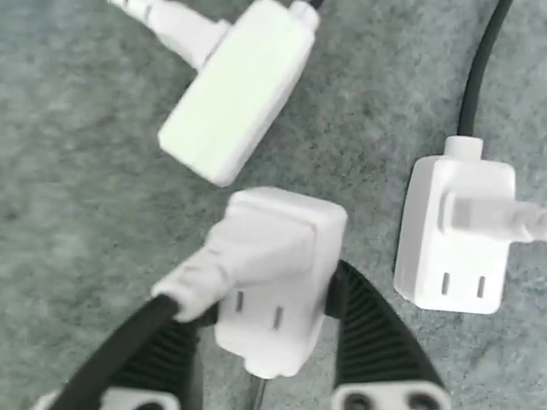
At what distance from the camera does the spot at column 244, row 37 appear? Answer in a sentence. The spot at column 244, row 37 appears at a camera distance of 10.1 cm.
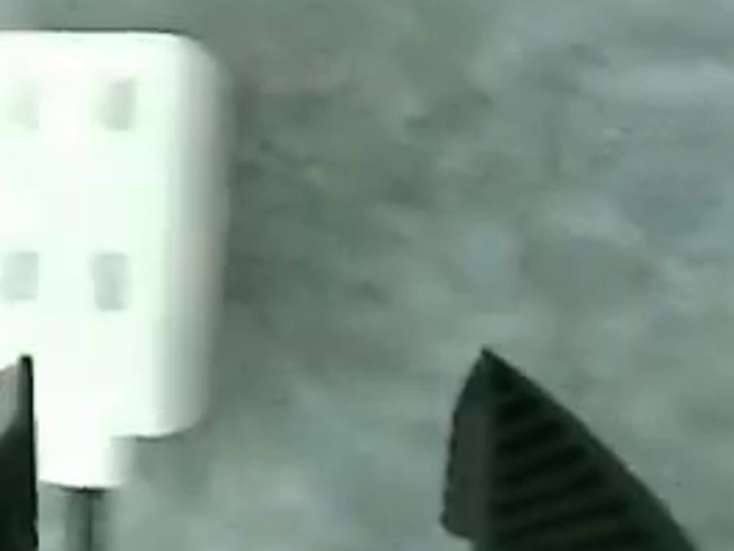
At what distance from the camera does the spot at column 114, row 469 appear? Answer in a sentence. The spot at column 114, row 469 appears at a camera distance of 15.1 cm.
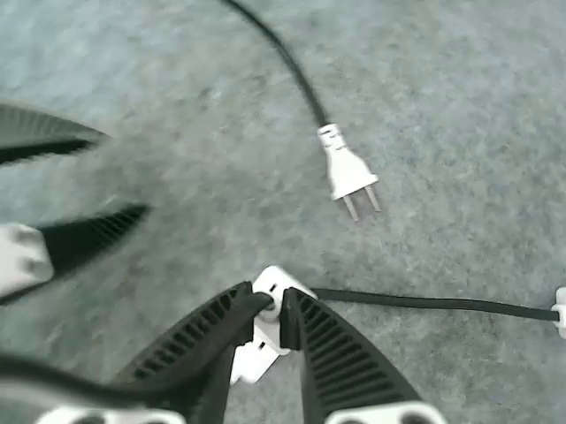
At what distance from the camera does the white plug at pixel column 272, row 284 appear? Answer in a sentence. The white plug at pixel column 272, row 284 appears at a camera distance of 18.9 cm.
